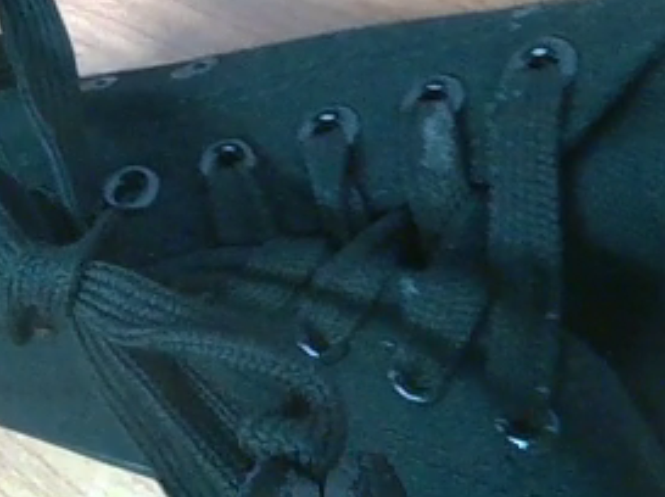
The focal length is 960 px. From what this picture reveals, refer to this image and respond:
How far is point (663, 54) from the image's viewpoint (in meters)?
0.118

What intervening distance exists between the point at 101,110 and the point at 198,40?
61 mm

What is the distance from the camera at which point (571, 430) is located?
0.121 m

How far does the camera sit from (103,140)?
15.6 centimetres

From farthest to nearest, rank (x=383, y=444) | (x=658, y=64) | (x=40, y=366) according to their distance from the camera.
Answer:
1. (x=40, y=366)
2. (x=383, y=444)
3. (x=658, y=64)

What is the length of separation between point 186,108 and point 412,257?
0.048m

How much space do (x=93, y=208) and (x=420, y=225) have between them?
0.053 meters

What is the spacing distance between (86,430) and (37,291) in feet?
0.128

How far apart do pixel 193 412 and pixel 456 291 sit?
1.46 inches

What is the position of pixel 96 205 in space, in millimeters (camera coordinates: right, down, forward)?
(-37, -7, 149)

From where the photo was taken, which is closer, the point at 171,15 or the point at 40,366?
the point at 40,366

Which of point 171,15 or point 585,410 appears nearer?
point 585,410

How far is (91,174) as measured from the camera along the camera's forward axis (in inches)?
5.95

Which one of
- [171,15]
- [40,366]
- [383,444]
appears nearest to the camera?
[383,444]

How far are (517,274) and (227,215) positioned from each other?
44 mm

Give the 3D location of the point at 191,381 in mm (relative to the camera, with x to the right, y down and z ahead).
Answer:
(-18, 17, 122)

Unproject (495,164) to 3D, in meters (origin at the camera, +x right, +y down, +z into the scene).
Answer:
(0.021, -0.011, 0.123)

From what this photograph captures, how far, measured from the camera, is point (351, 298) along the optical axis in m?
0.132

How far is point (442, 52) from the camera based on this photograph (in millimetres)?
138

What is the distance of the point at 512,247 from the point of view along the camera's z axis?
0.121 m

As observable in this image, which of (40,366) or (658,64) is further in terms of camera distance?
(40,366)

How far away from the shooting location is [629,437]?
0.381 ft

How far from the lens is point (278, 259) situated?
13.5 cm
